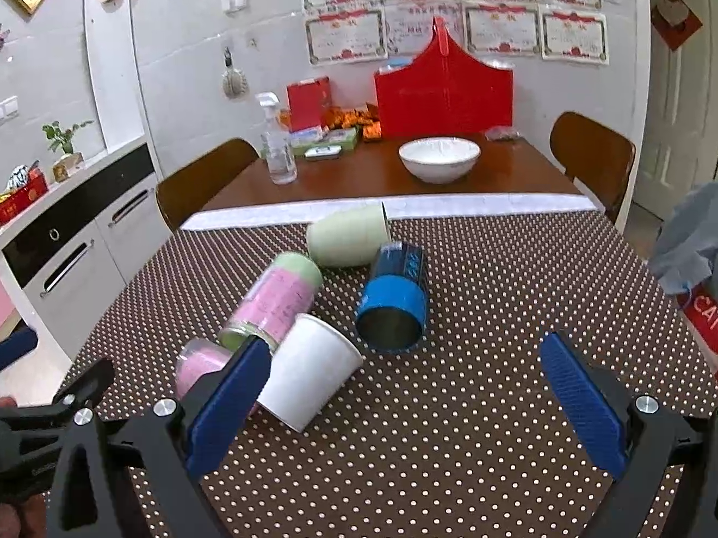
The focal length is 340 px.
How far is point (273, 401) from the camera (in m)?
0.229
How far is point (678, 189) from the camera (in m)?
1.591
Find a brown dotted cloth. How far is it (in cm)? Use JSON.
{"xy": [446, 461], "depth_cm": 22.5}
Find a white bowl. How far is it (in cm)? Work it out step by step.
Position in the image: (428, 164)
Opposite edges: (402, 160), (476, 160)
Span in pixels = 476 − 402 = 74 px
True span ≈ 14.6 cm
Depth = focal length × true span ÷ span in pixels = 340 × 14.6 ÷ 74 = 67.1 cm
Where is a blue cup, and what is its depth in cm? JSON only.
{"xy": [392, 312], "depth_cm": 29.9}
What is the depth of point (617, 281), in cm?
37.3
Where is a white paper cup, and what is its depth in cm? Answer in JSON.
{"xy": [316, 358], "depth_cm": 25.8}
